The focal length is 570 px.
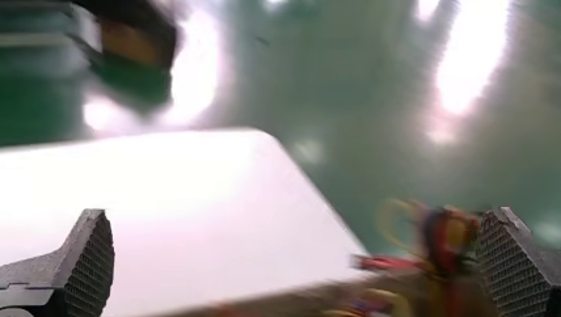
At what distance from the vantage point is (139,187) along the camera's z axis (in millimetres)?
912

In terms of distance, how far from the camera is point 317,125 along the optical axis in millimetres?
2747

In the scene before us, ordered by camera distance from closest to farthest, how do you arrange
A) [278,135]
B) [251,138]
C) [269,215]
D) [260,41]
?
1. [269,215]
2. [251,138]
3. [278,135]
4. [260,41]

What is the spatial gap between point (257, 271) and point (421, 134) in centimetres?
220.1

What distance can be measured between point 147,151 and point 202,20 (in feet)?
9.237

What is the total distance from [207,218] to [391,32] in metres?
3.396

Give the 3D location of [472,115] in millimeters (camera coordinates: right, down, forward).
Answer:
(1014, -221, 3104)

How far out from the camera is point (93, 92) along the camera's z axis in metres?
2.658

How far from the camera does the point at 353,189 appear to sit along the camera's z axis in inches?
92.00

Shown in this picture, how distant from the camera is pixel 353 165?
2494 millimetres

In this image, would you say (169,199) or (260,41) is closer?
(169,199)

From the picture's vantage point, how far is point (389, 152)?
2.631 metres

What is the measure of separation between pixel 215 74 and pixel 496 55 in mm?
2021

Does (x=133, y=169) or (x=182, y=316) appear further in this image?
(x=133, y=169)

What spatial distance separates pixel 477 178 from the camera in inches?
100.70

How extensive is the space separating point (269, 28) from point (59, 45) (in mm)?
1324

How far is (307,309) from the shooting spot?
0.394 meters

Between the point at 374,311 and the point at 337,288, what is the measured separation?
0.099 ft

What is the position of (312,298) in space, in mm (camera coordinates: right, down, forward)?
(22, 97, 394)

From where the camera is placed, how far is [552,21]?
4.821 m

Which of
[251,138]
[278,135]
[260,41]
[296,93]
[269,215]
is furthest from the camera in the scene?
[260,41]

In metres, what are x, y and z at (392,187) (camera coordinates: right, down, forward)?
(0.461, 0.126, 2.395)

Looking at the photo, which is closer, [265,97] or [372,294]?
[372,294]
